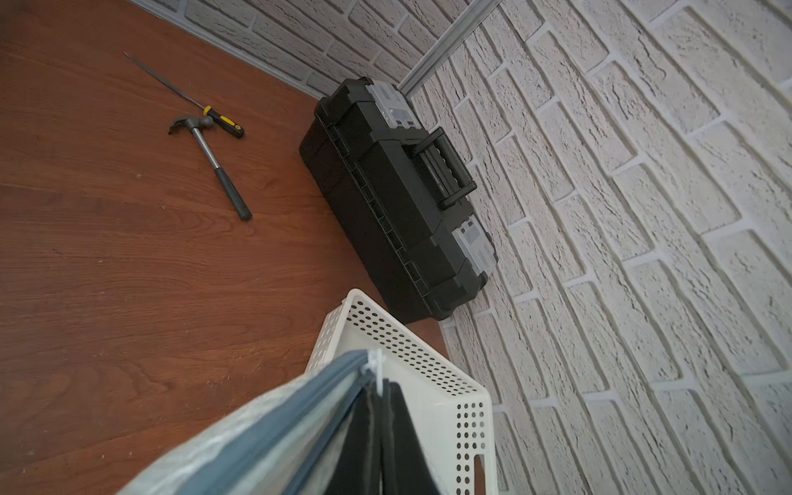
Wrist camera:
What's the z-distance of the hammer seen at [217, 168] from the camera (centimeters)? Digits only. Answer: 40
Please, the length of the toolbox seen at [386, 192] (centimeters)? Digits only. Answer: 39
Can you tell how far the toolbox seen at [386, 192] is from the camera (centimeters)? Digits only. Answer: 47
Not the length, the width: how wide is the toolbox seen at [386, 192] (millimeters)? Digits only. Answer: 246
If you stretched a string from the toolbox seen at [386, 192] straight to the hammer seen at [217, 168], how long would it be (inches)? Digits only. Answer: 10
